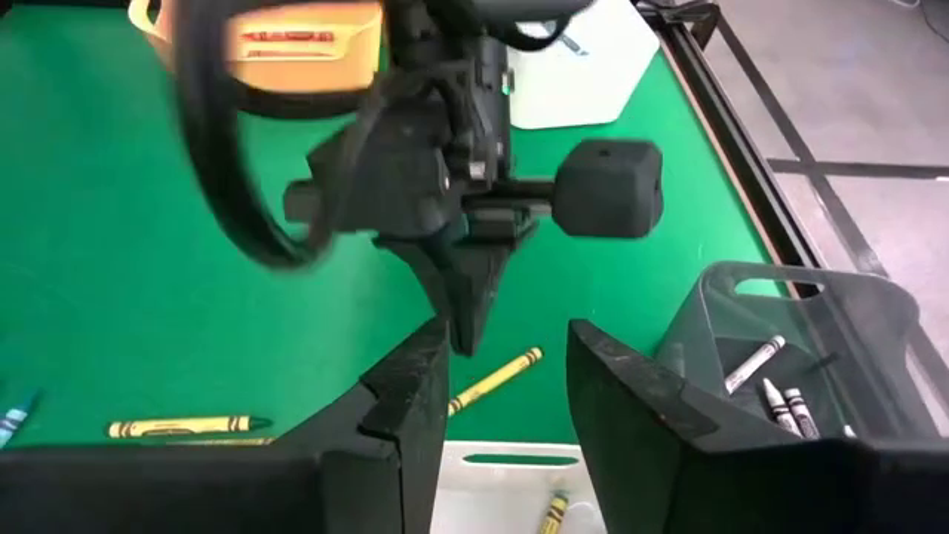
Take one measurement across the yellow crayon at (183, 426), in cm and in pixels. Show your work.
True span ≈ 9.1 cm
Edges: (107, 430), (268, 422)
Span in the image = sqrt((268 - 107)^2 + (430 - 422)^2) = 161 px
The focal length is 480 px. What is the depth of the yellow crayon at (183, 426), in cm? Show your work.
Distance from the camera = focal length * true span / span in the image = 480 * 9.1 / 161 = 27.1 cm
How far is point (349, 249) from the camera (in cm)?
36.7
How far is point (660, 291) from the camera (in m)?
0.370
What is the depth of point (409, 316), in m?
0.340
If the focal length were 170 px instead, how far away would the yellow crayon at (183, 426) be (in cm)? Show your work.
Distance from the camera = focal length * true span / span in the image = 170 * 9.1 / 161 = 9.6 cm
